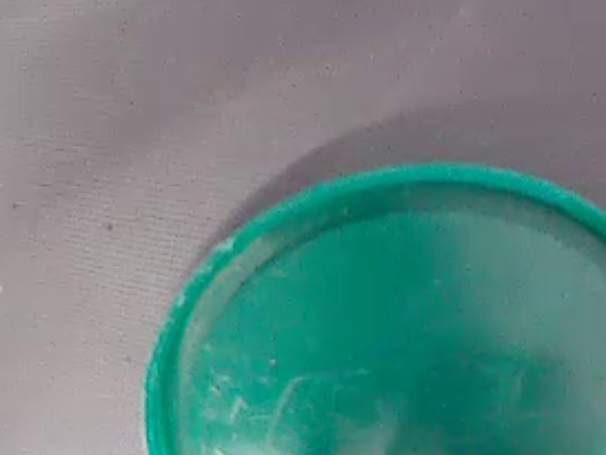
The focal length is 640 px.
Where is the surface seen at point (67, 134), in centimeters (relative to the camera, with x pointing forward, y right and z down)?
(8.5, -3.7, -1.3)

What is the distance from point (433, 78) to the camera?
0.264 ft

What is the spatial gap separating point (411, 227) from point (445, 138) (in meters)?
0.01

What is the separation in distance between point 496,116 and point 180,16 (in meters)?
0.05

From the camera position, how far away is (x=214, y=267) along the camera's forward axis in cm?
7.9

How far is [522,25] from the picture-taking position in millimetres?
79

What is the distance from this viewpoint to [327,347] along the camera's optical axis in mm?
83

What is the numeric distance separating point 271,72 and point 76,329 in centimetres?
5.0

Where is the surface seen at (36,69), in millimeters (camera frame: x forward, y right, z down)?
(84, -45, -23)

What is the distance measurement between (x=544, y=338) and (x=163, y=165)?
0.188 feet

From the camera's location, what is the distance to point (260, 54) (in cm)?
8.2

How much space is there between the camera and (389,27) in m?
0.08

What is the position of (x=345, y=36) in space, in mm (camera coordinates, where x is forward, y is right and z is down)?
(81, 5, -25)

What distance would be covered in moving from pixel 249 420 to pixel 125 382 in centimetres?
2.1

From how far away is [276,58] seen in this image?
0.08 metres

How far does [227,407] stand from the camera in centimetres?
8.4

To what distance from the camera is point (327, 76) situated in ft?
0.27

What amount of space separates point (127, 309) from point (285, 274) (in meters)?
0.03
